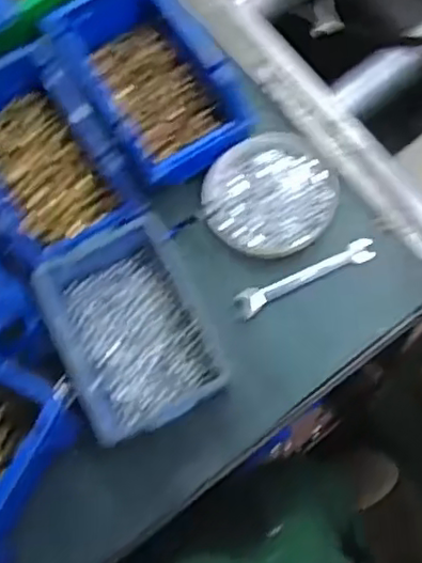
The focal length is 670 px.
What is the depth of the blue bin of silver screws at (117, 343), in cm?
52.7
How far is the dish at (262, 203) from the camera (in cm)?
57.8
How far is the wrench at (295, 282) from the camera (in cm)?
56.0
